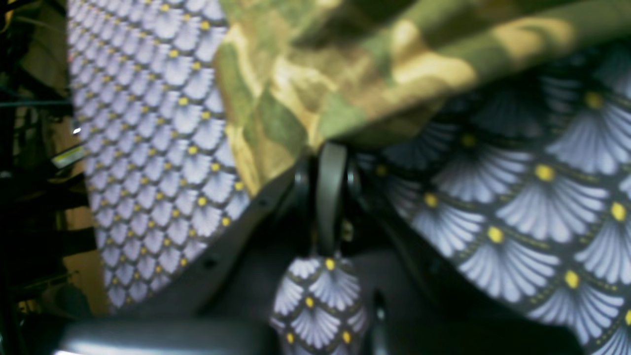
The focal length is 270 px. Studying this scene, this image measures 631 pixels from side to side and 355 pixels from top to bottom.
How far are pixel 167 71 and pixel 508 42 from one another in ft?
0.910

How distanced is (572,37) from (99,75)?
0.466 meters

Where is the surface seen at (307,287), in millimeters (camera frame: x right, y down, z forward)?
(-8, 70, 175)

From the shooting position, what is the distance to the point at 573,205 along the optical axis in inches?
4.01

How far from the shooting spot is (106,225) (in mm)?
328

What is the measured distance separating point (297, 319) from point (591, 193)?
0.548 feet

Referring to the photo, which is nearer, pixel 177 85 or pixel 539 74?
pixel 539 74

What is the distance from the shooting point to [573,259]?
102mm

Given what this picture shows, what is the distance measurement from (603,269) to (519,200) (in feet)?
0.117

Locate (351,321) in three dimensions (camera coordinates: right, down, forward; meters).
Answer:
(0.019, 0.084, 0.159)

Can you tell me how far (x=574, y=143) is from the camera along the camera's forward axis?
0.335 ft

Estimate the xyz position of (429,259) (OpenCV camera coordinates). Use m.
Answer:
(0.027, 0.019, 0.066)

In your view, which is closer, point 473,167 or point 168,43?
point 473,167

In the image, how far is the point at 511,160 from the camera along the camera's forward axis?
0.370 feet

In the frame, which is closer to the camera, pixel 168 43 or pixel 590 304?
pixel 590 304

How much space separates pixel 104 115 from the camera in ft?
1.106

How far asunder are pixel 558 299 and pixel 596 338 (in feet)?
0.056

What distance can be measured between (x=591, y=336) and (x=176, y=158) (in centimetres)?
29.2

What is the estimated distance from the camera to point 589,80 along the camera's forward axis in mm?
100

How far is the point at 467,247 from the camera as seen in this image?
0.122 metres

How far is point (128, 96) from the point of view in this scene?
0.994ft
